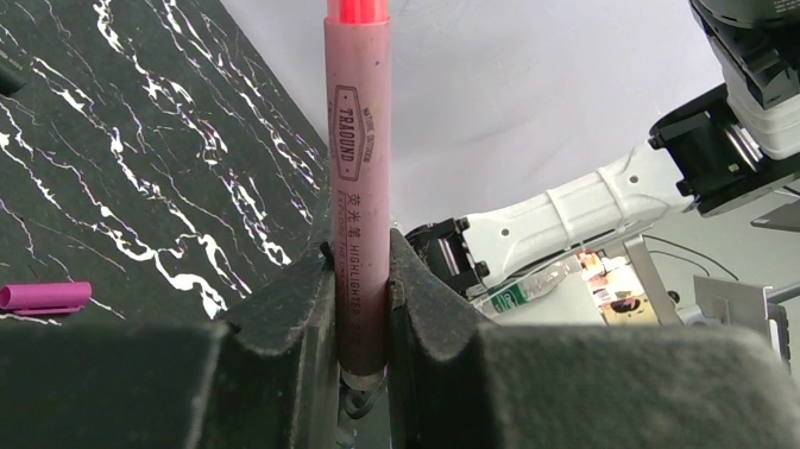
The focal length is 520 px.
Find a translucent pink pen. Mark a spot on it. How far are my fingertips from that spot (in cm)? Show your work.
Where the fingertips would meet: at (362, 235), depth ≈ 14.9 cm
Translucent pink pen: at (357, 23), depth ≈ 7.6 cm
Forward = object depth - fingertip depth = 7.6 - 14.9 = -7.3 cm
Right of the fingertips ≈ 0.0 cm
Down from the fingertips ≈ -4.0 cm
Total distance = √(forward² + right² + down²) = √((-7.3)² + 0.0² + (-4.0)²) = 8.3 cm
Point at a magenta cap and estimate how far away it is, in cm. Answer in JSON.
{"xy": [25, 298], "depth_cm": 23.6}
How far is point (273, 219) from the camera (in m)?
0.494
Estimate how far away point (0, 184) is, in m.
0.261
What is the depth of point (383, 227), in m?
0.098
